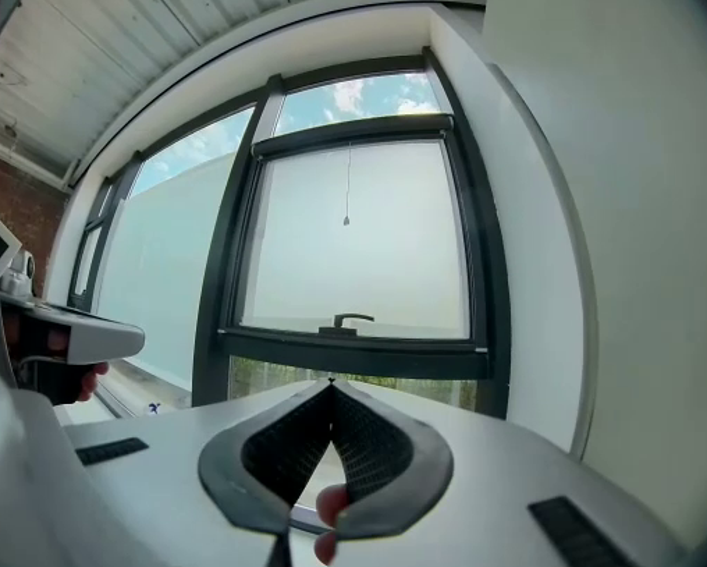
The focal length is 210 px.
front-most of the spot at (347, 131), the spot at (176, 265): the spot at (347, 131)
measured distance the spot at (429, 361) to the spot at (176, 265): 117.4 cm
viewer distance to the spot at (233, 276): 68.6 cm
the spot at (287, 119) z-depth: 94.5 cm
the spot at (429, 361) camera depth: 53.2 cm
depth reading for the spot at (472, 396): 57.0 cm
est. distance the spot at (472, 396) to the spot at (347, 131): 101.3 cm
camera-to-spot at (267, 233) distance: 78.7 cm
